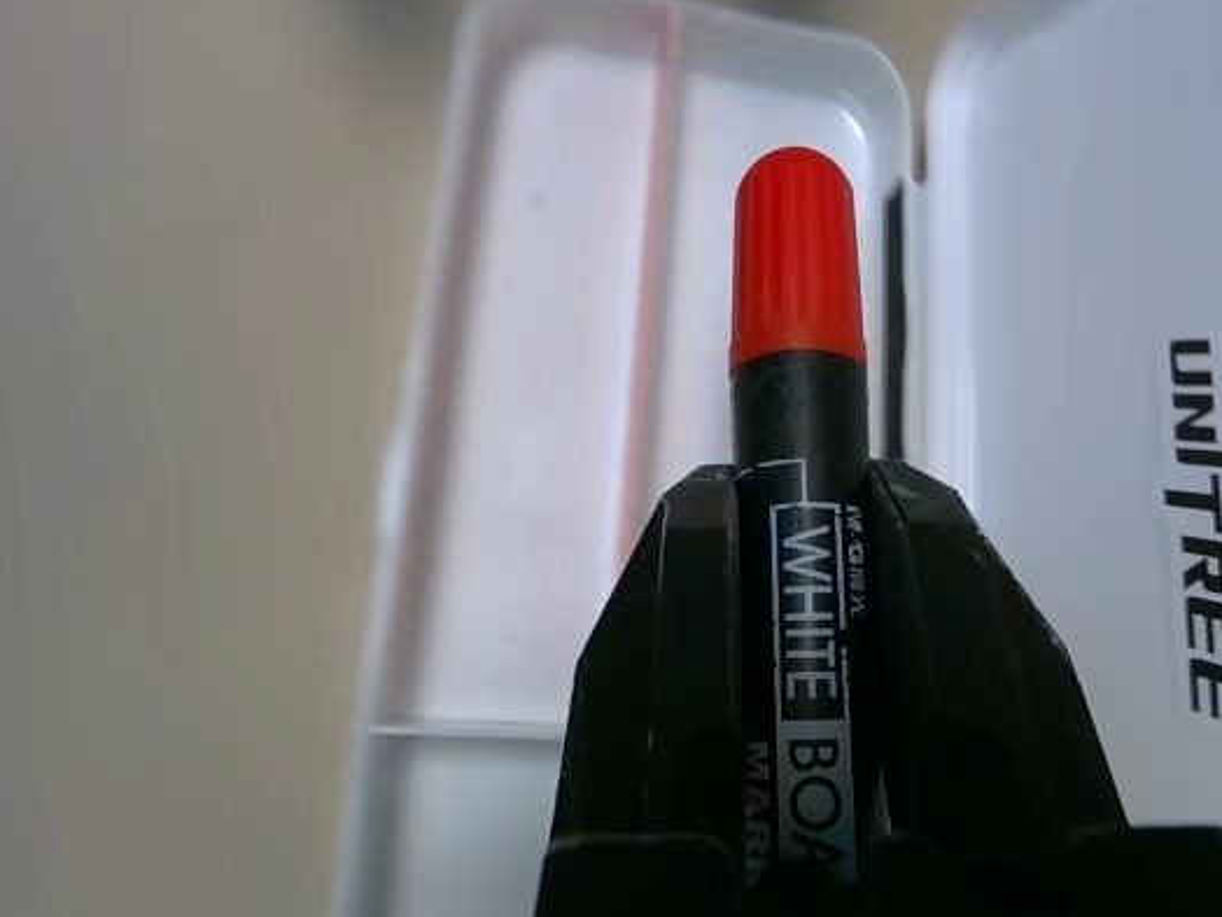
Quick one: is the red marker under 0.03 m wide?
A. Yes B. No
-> A
